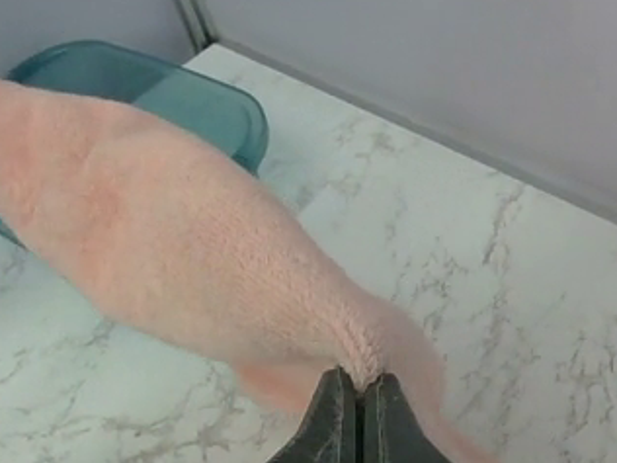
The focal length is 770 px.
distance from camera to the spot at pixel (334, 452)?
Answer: 10.1 cm
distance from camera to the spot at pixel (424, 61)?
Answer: 74.3 cm
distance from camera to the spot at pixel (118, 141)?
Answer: 22.2 cm
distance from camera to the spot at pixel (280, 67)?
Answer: 94.9 cm
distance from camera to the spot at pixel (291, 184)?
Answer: 79.4 cm
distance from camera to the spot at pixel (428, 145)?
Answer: 78.4 cm
